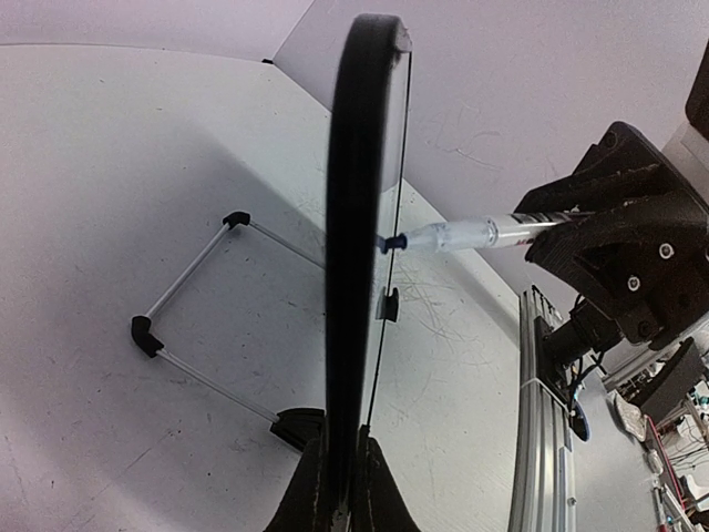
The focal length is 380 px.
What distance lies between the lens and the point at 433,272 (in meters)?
0.508

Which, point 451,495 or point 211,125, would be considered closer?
point 451,495

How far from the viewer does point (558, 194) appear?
4.61 inches

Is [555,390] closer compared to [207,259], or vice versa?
[207,259]

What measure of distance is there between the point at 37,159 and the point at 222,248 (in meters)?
0.172

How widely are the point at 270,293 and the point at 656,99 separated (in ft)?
2.420

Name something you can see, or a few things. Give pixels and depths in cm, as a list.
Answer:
- marker (471, 233): 10.8 cm

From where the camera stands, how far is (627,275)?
13.5 centimetres

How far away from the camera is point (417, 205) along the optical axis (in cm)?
65.3

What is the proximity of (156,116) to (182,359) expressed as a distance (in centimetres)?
27.7

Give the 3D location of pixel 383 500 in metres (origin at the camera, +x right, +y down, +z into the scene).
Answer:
(0.008, 0.047, 0.063)

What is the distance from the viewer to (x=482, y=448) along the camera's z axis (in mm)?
315

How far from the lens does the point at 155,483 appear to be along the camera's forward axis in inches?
5.78

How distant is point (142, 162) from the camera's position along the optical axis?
294 millimetres

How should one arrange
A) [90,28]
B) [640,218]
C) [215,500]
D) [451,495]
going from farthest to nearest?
1. [90,28]
2. [451,495]
3. [215,500]
4. [640,218]

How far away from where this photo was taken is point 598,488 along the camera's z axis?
38.6cm

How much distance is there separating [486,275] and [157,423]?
596mm

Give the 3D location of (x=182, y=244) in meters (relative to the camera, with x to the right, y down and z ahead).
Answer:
(-0.122, -0.011, 0.265)
